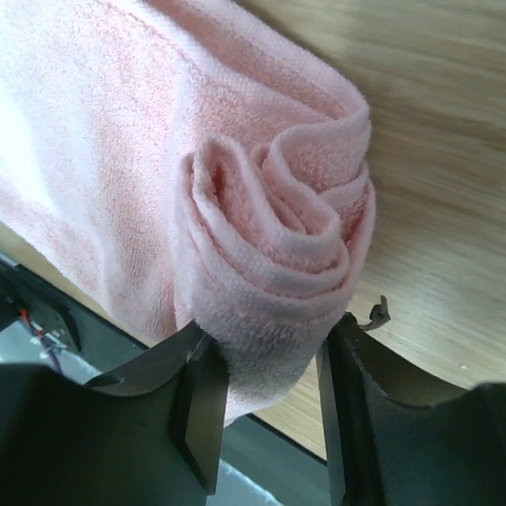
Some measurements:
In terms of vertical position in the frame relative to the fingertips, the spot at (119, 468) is further down.
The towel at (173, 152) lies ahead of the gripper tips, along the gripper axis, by 40 mm.
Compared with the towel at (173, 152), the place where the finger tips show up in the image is lower.
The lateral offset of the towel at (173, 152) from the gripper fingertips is 36 mm to the left.
